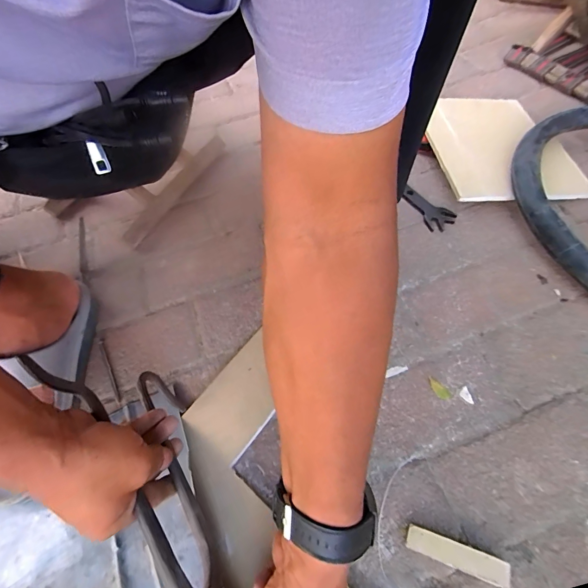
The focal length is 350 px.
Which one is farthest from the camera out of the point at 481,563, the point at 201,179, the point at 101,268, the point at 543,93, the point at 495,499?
the point at 543,93

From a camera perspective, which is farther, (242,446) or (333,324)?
(242,446)

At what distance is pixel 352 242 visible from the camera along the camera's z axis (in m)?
0.197

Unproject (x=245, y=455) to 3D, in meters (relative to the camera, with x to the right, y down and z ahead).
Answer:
(-0.056, 0.186, 0.403)

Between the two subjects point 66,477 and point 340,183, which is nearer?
point 340,183

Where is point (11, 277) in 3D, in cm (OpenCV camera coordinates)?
(-32.7, -1.9, 39.6)

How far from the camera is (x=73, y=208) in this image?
620 millimetres

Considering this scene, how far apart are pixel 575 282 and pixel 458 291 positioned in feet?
0.508

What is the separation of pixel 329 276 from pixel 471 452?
1.036 feet

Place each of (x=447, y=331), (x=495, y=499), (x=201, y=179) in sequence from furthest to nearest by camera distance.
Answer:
(x=201, y=179) → (x=447, y=331) → (x=495, y=499)

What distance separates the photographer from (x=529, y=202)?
0.512m

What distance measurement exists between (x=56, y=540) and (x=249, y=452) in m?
0.211

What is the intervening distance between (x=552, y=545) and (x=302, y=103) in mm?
460

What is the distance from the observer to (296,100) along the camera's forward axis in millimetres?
153

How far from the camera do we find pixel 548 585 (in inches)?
13.20

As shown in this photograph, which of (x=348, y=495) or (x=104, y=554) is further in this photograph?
(x=104, y=554)

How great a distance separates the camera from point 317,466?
231 mm

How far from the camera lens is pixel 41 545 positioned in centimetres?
35.9

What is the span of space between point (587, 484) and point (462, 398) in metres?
0.140

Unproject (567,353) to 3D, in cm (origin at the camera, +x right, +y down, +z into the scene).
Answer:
(34.6, 7.5, 44.4)

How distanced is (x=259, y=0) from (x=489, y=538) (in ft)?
1.546

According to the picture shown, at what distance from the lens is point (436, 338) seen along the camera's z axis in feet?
1.522

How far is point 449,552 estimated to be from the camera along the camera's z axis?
13.21 inches
